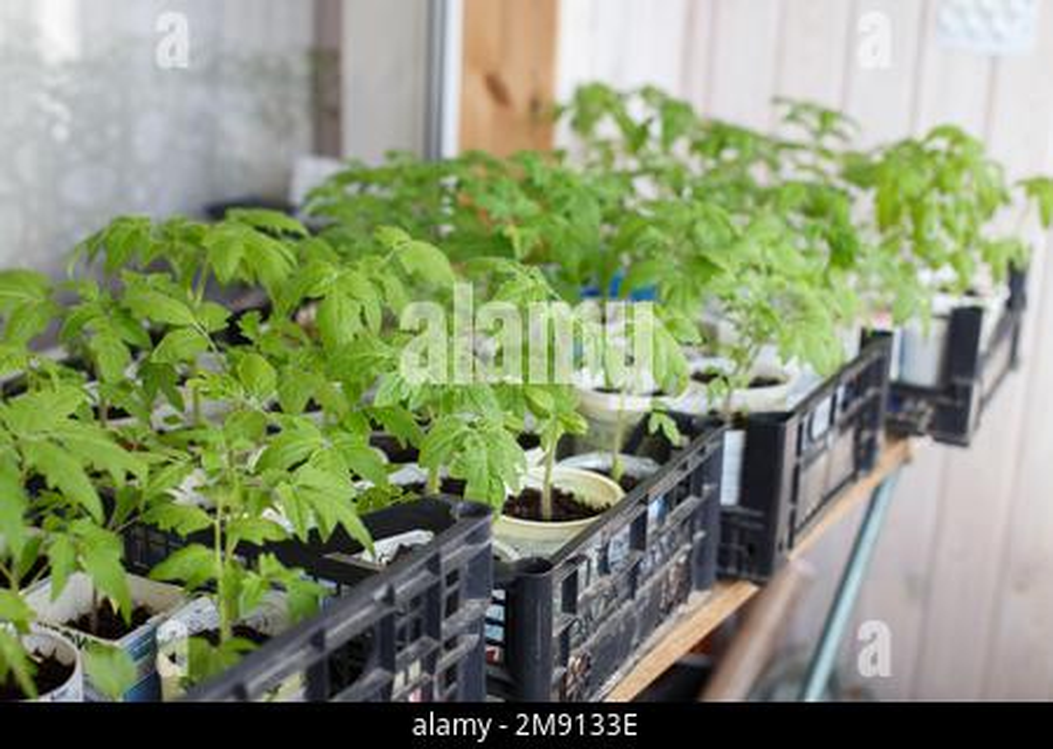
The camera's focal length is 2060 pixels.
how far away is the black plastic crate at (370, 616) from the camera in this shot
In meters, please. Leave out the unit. 1.326
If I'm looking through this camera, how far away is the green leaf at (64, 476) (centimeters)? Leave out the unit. 130.5
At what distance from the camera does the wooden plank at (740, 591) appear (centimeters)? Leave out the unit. 184.9
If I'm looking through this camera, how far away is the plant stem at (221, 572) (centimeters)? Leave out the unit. 139.0
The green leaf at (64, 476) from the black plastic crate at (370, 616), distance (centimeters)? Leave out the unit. 21.4
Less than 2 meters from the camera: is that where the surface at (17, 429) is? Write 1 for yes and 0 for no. 1
